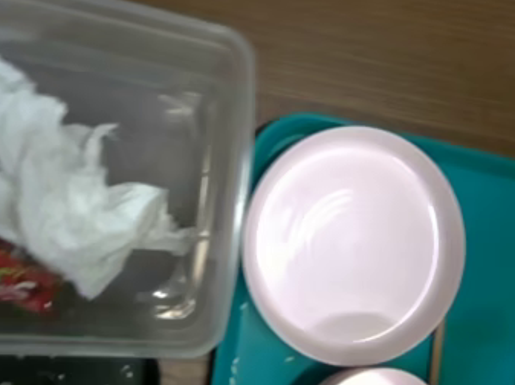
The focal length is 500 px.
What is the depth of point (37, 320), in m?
0.323
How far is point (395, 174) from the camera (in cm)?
40.5
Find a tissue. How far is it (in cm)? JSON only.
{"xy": [45, 203], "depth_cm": 29.5}
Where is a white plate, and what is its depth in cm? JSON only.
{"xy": [353, 232], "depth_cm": 40.4}
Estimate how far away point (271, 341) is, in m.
0.386
